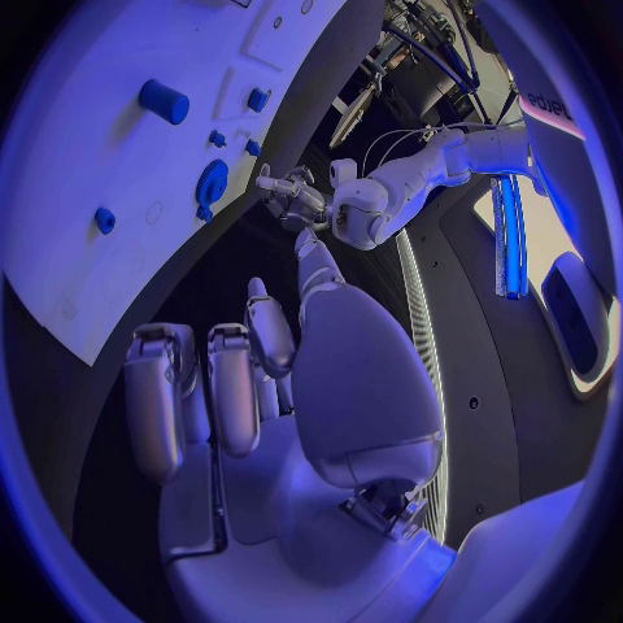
the gear at 212,182 camera distance = 7.8in.
farther item, point 444,397 vs point 396,266 = Point 396,266.
point 448,299 distance from viewpoint = 58.4in.
farther of point 210,174 and point 229,187 = Point 229,187.
farther from viewpoint point 305,126 vs point 234,174 = Point 305,126.
